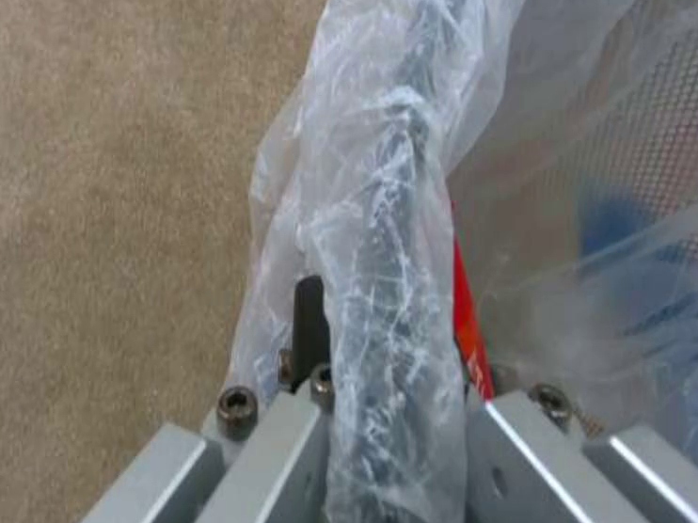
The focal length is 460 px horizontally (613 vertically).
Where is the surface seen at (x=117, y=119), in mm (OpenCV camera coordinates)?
(-221, -101, 423)

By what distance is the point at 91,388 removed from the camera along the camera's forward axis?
353 millimetres

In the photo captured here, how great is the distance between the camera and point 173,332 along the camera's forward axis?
383mm

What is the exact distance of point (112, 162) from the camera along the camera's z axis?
41.0 centimetres

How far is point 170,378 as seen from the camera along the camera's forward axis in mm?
372

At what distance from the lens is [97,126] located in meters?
0.416

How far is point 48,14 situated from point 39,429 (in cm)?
30.5

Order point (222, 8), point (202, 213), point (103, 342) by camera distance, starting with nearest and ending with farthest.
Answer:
point (103, 342), point (202, 213), point (222, 8)

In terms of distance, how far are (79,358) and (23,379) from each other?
4.2 centimetres

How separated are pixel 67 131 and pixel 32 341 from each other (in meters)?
0.151

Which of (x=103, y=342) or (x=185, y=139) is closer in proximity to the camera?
(x=103, y=342)

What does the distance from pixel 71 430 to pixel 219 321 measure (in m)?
0.131

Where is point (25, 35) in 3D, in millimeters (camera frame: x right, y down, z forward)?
(-313, -165, 422)

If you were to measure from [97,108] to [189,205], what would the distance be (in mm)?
115

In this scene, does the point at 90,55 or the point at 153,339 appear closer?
the point at 153,339

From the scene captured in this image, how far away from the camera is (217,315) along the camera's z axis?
0.398 metres

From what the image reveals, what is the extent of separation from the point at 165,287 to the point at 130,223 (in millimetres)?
56

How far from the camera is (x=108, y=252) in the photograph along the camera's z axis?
387 millimetres

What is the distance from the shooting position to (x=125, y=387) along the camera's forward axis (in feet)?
1.184

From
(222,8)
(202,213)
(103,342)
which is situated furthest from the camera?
(222,8)

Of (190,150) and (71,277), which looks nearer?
(71,277)

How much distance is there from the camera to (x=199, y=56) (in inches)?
18.37

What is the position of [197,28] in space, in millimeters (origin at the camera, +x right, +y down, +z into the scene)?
(-160, -184, 476)
